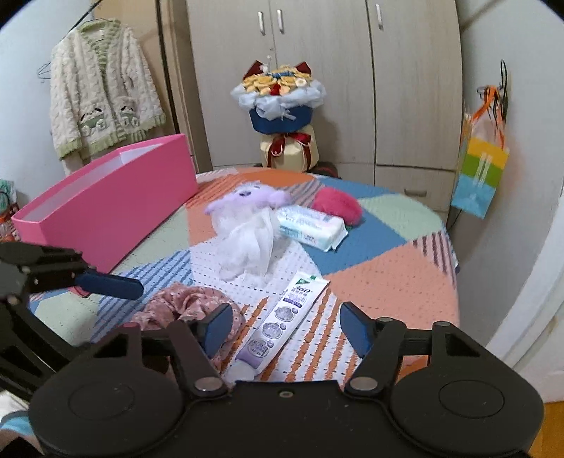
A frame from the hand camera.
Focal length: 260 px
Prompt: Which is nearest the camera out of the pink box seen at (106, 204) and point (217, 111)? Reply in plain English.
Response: It's the pink box seen at (106, 204).

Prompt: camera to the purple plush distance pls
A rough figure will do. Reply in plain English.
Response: Approximately 32 centimetres.

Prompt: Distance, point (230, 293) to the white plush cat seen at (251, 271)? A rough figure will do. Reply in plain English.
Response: This image doesn't seem to have a white plush cat in it.

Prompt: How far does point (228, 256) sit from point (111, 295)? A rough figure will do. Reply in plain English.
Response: Close to 12 centimetres.

